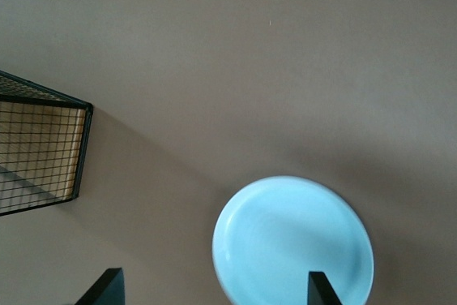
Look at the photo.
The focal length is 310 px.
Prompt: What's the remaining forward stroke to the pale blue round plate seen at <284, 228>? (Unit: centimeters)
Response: 20.0 centimeters

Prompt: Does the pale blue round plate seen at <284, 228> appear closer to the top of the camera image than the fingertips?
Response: yes

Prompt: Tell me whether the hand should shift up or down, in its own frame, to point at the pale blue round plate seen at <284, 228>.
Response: down

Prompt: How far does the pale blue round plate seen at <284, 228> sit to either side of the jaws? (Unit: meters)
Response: 0.066 meters right

